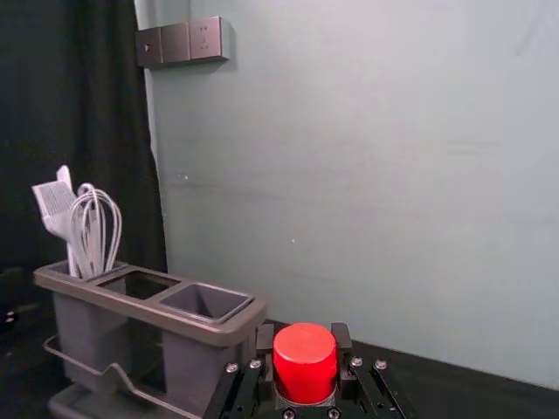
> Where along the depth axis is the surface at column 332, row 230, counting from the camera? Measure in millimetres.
806 mm
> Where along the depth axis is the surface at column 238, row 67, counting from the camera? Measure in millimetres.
816 mm
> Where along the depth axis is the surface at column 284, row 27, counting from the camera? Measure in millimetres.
750 mm
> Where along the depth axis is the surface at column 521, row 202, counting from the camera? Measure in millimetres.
639 mm
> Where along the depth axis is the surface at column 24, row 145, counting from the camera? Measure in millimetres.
767 mm
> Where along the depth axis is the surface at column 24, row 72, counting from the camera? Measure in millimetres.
741 mm
